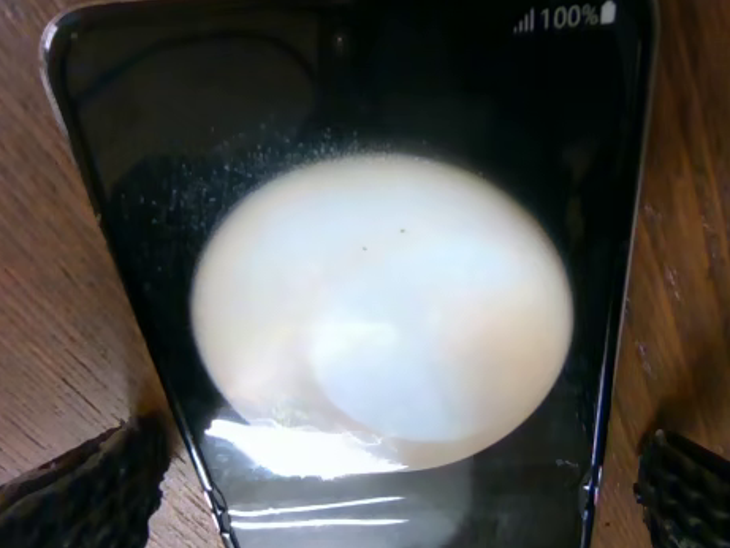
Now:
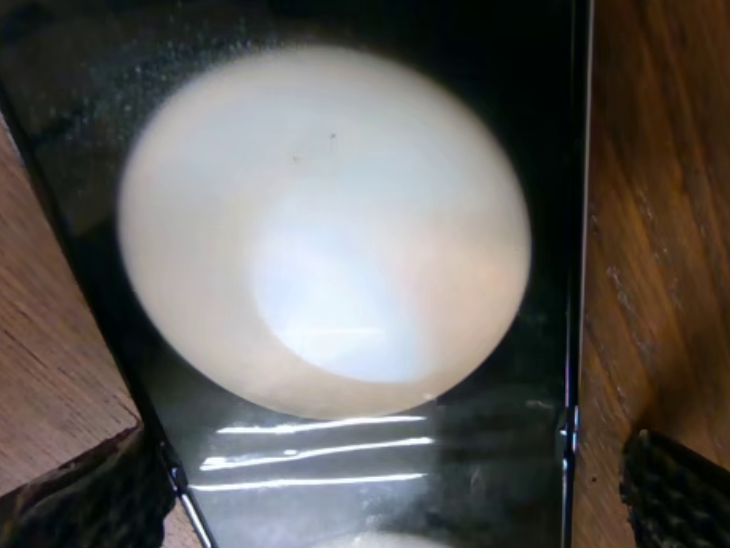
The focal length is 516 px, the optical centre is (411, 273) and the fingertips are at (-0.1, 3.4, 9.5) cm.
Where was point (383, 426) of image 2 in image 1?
[420, 475]
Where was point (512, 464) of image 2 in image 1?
[537, 515]
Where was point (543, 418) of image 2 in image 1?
[569, 476]
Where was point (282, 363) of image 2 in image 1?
[332, 418]
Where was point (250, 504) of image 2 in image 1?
[290, 544]
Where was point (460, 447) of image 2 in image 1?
[490, 498]
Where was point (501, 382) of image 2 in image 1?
[532, 442]
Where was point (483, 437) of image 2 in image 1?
[512, 491]
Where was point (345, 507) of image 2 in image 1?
out of view
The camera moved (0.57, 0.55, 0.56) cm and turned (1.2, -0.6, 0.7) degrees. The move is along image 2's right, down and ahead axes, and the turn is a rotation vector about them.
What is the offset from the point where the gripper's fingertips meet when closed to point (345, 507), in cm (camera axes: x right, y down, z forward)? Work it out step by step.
Match in image 1: out of view, so can't triangulate
Depth by eye ≈ 9.4 cm
Right of the camera = (x - centre x) × depth / focal length = (345 - 411) × 9.4 / 516 = -1.2 cm
Down from the camera = (y - centre y) × depth / focal length = (507 - 273) × 9.4 / 516 = 4.3 cm
From the fingertips = (right, down, depth) - fingertips = (-1.2, 4.3, 9.4) - (-0.1, 3.4, 9.5) = (-1.1, 0.9, -0.1) cm
If I closed now, would that point be between the fingertips? yes
